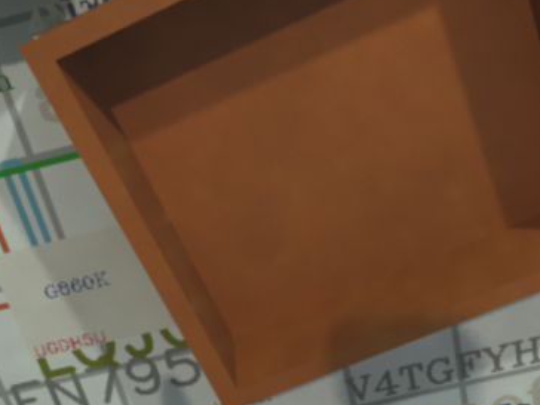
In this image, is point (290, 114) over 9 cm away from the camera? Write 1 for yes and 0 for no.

1

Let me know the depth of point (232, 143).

19.7 cm

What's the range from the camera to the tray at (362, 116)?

19.8 cm

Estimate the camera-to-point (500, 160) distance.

20.8 cm

